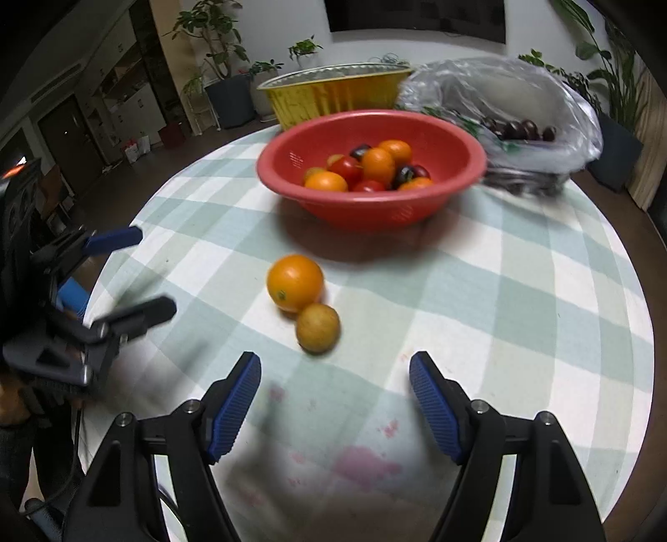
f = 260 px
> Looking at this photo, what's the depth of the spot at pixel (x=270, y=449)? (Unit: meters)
0.12 m.
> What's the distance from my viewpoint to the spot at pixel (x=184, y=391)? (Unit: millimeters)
144 mm.
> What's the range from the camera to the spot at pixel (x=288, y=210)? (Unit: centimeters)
24 cm.
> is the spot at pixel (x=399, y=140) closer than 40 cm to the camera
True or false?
True.
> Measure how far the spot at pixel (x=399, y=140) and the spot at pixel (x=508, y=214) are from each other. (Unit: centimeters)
14 cm.
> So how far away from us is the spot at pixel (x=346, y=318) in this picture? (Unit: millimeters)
161 mm.
